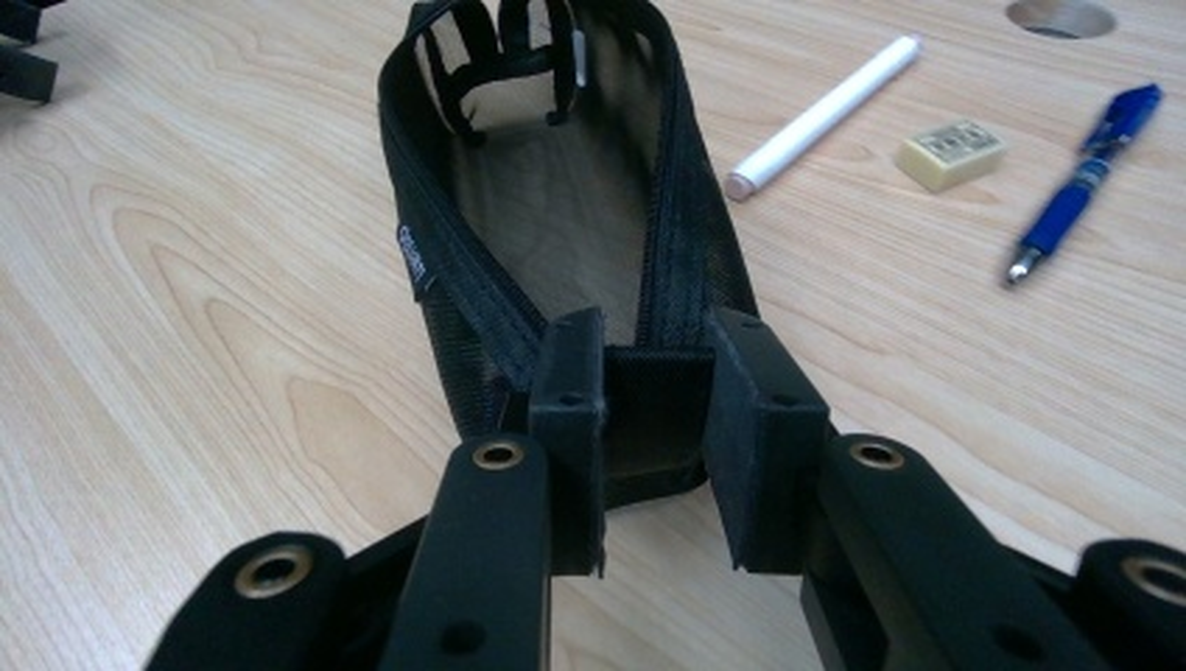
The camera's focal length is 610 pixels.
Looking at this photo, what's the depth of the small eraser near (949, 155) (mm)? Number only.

233

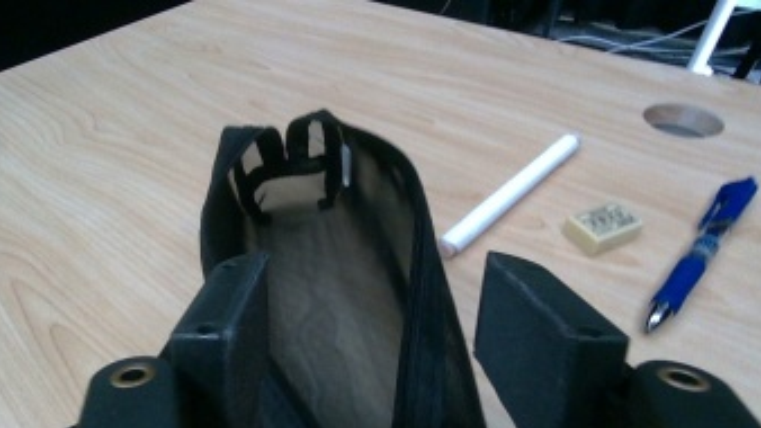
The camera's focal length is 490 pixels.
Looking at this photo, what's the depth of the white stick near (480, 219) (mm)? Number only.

271

